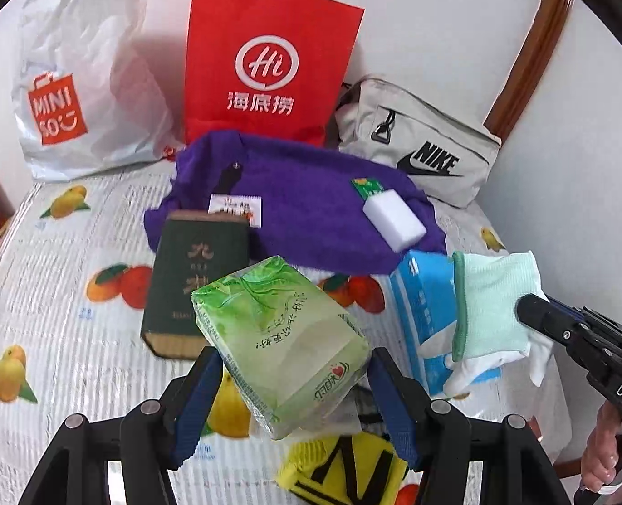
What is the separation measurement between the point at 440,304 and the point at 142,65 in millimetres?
459

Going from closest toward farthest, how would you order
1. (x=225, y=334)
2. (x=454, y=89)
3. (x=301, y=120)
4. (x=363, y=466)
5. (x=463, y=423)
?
(x=463, y=423) < (x=225, y=334) < (x=363, y=466) < (x=301, y=120) < (x=454, y=89)

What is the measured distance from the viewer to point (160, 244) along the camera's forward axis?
0.675ft

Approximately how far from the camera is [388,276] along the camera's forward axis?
13.18 inches

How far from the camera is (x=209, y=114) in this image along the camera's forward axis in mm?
365

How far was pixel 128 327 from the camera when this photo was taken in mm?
209

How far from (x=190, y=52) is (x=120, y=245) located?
27.3cm

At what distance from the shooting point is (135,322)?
0.21 m

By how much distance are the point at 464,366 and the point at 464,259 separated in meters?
0.07

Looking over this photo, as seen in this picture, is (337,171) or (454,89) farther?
(454,89)

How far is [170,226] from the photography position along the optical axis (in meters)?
0.22

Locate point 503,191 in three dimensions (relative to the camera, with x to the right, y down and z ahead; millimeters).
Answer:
(524, -178, 615)

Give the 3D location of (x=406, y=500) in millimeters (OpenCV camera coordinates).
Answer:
(94, 223, 167)

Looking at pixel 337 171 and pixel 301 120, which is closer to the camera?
pixel 301 120

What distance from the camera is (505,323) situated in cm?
14.1

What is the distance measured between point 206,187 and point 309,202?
13.9 cm

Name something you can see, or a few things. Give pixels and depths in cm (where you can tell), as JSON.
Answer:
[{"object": "purple towel", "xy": [307, 209], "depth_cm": 36.7}, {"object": "white sponge", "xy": [394, 220], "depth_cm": 34.9}, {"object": "white plastic bag", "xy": [71, 92]}, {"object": "fruit-print tablecloth", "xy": [49, 309]}, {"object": "grey bag", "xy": [418, 147], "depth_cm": 43.5}, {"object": "green soft tissue pack", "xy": [282, 342], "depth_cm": 10.2}]

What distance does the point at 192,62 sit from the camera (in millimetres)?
294
